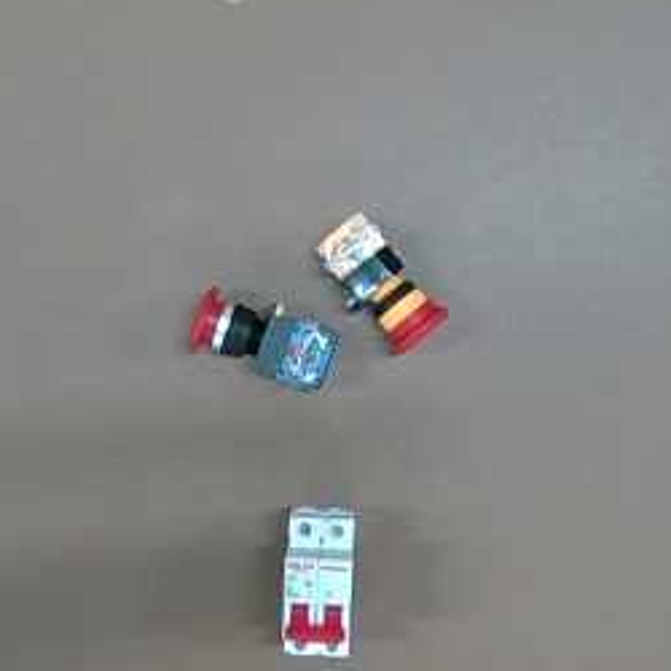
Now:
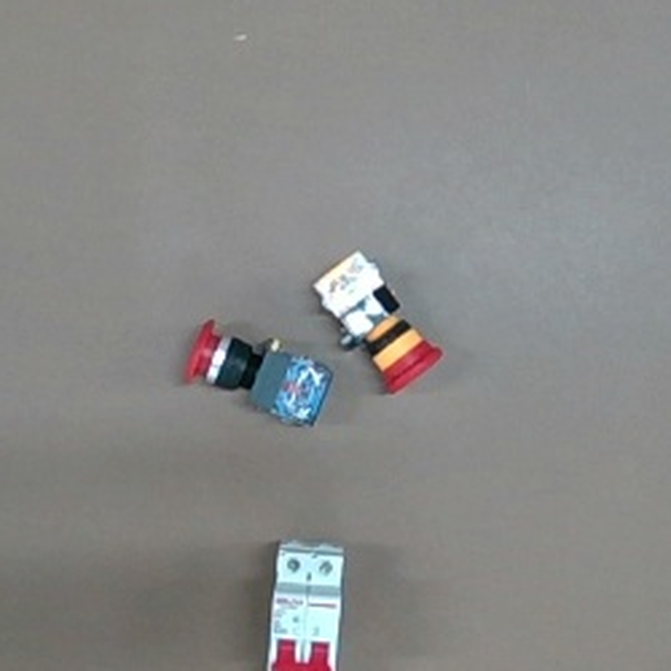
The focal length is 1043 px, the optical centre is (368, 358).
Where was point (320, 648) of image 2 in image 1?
[334, 611]
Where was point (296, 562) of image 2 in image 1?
[308, 526]
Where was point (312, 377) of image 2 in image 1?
[318, 341]
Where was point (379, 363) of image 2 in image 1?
[385, 325]
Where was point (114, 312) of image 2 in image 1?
[117, 283]
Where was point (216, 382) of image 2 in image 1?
[221, 349]
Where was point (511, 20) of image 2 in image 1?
out of view
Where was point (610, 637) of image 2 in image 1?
[628, 593]
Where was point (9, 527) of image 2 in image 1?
[23, 501]
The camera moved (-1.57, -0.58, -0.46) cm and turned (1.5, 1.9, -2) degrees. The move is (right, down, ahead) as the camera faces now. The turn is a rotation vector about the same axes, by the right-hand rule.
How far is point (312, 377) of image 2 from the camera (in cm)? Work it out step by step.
In image 1: (318, 341)
Lens distortion: small
With the camera's turn undone = (318, 341) rotated by (-1.5, -1.9, 2) degrees = (283, 366)
Disparity in x = 283 - 312 = -29 px
Pixels from centre = 283 - 368 = -85 px
Depth = (focal length * move right - pixels from centre * move ahead) / disparity = (1043 * (-1.57) - (-85) * (-0.46)) / (-29) = (-1637.51 - 39.1) / (-29) = -1676.61 / (-29) = 57.8 cm
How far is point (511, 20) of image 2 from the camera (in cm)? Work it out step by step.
In image 1: out of view, so can't triangulate
Depth by eye ≈ 59.8 cm
